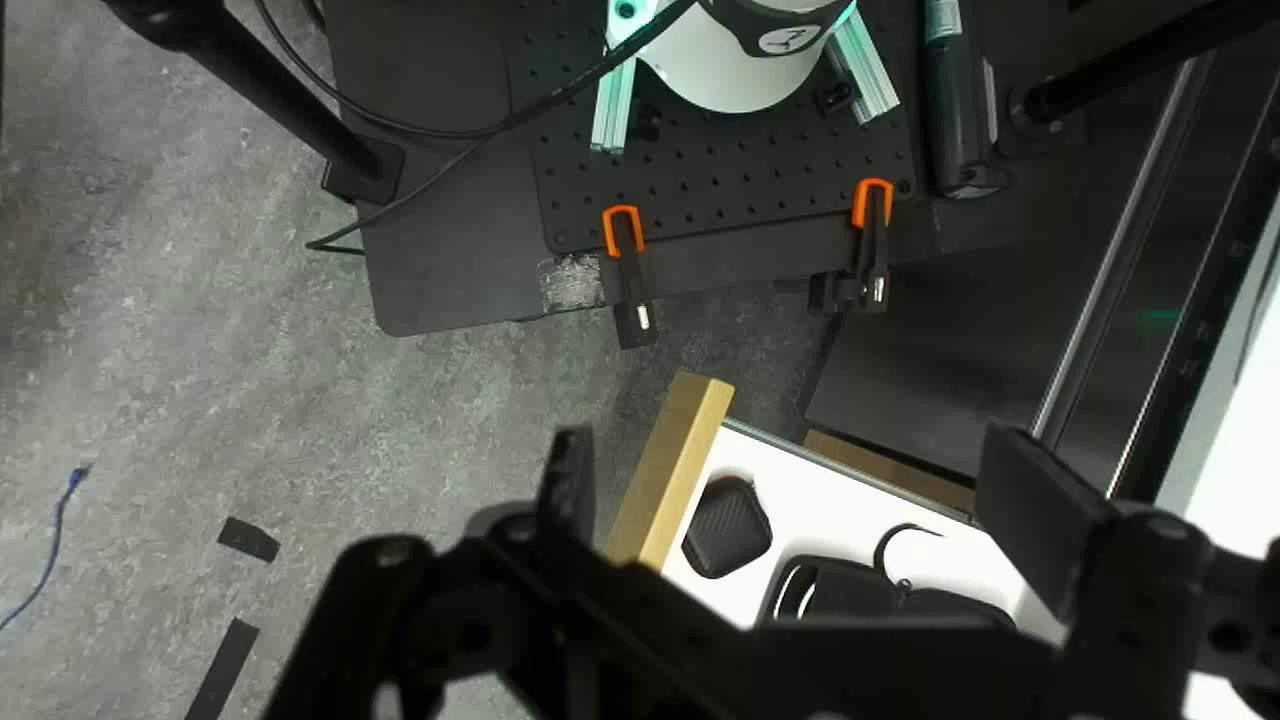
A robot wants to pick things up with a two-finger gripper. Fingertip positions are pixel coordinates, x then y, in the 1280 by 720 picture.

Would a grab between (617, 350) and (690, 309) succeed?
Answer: No

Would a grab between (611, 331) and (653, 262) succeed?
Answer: Yes

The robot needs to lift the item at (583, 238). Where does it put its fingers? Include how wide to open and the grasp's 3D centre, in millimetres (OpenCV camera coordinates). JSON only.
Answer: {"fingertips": [[587, 272], [655, 264]], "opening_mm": 53, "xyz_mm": [-18, -74, 573]}

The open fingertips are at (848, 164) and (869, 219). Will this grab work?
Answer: No

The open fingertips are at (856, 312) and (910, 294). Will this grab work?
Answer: No

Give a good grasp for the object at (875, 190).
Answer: [[840, 248], [897, 228]]

